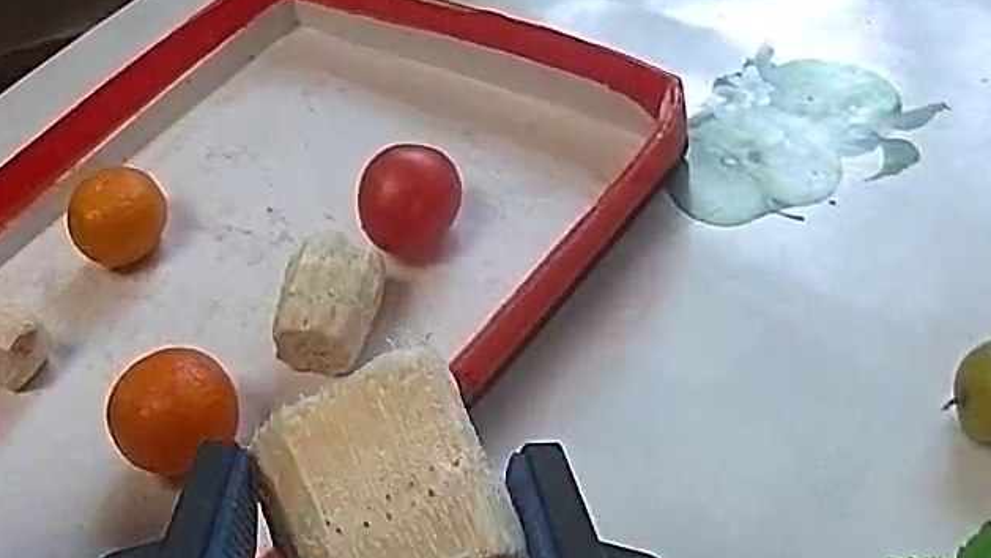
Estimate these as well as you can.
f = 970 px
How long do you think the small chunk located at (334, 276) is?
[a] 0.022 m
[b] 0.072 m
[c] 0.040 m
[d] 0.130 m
[c]
